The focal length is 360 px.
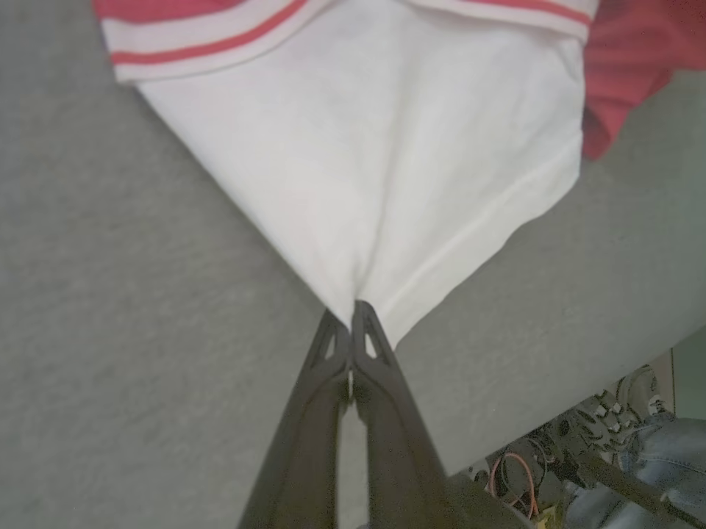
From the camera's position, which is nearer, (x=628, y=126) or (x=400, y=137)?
(x=400, y=137)

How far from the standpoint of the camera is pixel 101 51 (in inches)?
3.96

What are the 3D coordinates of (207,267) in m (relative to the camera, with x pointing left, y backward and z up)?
(0.047, -0.116, -0.001)

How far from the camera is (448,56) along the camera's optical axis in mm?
134

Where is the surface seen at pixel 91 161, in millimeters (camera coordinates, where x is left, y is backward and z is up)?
(75, -101, 30)

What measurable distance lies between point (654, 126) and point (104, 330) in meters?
0.277

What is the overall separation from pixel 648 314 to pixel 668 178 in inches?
3.36

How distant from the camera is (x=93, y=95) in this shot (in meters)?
0.100

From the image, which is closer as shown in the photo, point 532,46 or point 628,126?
point 532,46

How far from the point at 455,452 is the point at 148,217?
174 mm

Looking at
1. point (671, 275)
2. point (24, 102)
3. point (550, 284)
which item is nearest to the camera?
point (24, 102)

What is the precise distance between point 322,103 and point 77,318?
0.101 meters

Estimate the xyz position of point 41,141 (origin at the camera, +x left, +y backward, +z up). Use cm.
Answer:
(8.6, -9.7, 3.4)

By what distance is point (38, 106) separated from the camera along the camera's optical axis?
9.6cm

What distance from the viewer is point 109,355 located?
10.8 cm

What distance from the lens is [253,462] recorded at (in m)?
0.132

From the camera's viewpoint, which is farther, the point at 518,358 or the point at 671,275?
the point at 671,275

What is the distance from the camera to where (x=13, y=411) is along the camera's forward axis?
0.100 m

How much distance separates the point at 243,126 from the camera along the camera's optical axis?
0.370 ft

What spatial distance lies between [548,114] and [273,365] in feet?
0.501

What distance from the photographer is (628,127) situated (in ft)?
0.615

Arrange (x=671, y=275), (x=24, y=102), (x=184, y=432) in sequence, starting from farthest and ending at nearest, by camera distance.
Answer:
(x=671, y=275)
(x=184, y=432)
(x=24, y=102)

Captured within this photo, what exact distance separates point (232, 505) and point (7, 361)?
0.299ft
